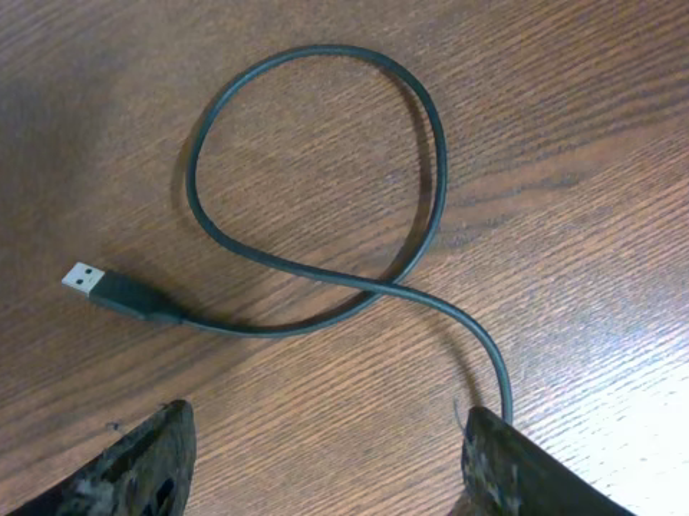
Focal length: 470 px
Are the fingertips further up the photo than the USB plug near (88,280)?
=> no
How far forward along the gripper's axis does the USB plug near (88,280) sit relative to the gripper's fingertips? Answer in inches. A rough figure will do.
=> 4
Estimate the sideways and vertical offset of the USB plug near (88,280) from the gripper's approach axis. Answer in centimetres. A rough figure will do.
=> 11 left, 2 down
